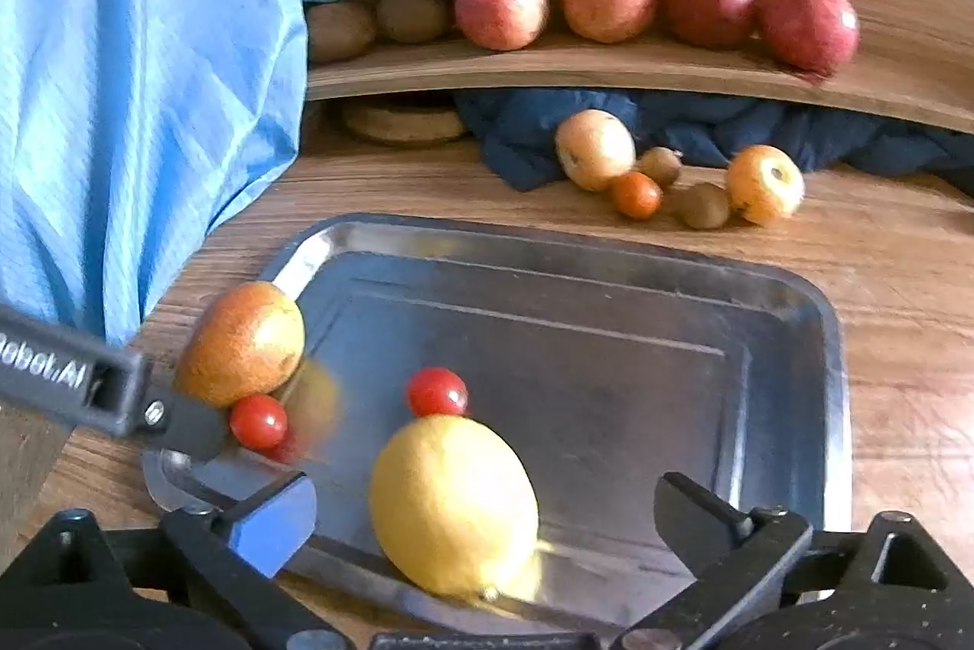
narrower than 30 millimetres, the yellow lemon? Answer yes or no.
No
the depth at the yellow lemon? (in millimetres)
166 millimetres
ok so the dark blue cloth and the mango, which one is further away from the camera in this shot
The dark blue cloth
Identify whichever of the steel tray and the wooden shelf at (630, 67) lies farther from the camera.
The wooden shelf
